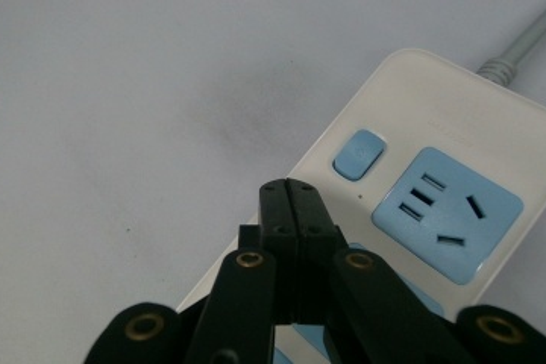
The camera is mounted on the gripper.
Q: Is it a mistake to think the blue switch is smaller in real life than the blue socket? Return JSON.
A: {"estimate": "no"}
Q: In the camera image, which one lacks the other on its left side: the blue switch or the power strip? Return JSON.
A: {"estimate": "the blue switch"}
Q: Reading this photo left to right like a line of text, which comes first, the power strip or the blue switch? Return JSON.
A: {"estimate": "the blue switch"}
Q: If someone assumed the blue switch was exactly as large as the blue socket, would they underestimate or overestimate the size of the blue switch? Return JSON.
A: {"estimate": "overestimate"}
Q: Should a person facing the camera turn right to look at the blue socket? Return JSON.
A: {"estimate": "no"}
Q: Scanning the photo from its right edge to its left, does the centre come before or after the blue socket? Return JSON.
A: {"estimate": "after"}
